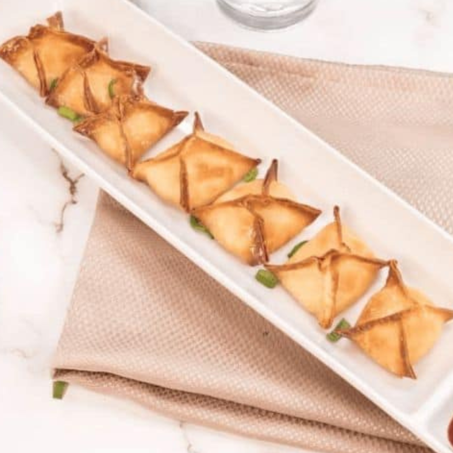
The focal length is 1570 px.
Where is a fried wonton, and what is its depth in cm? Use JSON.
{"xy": [194, 169], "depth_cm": 74.9}
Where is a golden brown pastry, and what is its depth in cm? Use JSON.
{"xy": [256, 218], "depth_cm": 72.6}
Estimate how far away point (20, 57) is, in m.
0.80
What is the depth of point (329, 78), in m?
0.80
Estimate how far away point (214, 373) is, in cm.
69.7
